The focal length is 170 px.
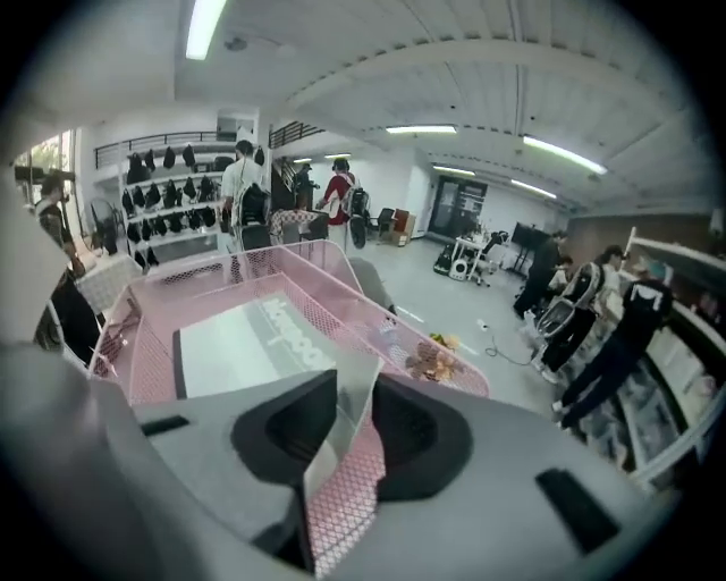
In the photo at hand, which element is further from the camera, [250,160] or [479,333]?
[479,333]

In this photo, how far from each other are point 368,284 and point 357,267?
0.132 m

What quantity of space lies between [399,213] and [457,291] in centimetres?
292.8

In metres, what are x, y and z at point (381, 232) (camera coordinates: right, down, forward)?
(0.798, -1.705, 4.831)

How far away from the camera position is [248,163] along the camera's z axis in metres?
1.444

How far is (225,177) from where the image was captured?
1362 millimetres

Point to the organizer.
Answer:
(373, 330)

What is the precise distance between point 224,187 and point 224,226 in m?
0.661

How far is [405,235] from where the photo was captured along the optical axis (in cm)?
477.3

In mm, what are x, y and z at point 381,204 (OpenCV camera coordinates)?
(825, -2589, 4834)

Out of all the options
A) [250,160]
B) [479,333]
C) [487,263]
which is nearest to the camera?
[250,160]

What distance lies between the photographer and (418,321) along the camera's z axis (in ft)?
6.591

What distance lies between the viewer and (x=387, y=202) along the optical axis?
15.520 ft

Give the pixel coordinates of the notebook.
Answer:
[238, 347]

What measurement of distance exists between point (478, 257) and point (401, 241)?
7.117 ft

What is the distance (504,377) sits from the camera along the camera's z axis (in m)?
1.302

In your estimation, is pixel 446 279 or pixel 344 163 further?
pixel 446 279

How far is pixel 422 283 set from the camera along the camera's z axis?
9.717ft

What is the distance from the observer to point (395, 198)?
179.24 inches
